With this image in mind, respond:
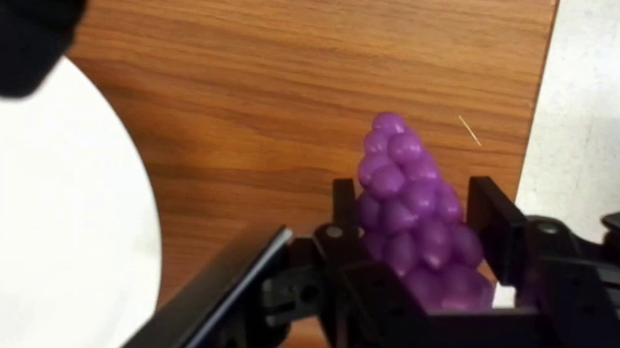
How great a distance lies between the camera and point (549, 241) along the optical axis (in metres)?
0.117

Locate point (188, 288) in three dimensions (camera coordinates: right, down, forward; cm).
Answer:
(-2.6, 2.5, 10.5)

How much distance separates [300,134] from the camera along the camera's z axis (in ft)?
0.869

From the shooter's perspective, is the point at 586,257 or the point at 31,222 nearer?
the point at 586,257

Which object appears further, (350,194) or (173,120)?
(173,120)

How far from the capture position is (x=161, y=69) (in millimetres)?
260

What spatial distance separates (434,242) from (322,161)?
0.395ft

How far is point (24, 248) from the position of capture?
0.284 m

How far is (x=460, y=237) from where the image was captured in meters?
0.160

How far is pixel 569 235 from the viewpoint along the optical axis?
0.395 ft

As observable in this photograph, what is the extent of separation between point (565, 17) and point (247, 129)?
965 mm

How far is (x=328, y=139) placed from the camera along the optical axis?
0.265m

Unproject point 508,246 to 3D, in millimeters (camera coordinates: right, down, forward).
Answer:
(58, 21, 132)

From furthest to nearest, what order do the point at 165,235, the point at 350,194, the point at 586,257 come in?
1. the point at 165,235
2. the point at 350,194
3. the point at 586,257

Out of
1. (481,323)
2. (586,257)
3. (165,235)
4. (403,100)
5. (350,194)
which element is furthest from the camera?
(165,235)

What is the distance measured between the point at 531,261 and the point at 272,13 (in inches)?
7.61

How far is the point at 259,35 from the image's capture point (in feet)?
0.830

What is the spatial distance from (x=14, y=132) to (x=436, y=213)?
0.232 m

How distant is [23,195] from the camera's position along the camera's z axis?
27.7 centimetres

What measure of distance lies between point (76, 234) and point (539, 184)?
1.029 meters

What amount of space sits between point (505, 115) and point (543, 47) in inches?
1.65

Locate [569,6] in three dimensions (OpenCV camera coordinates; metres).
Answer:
(0.560, -0.362, 0.955)

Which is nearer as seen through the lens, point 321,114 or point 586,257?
point 586,257
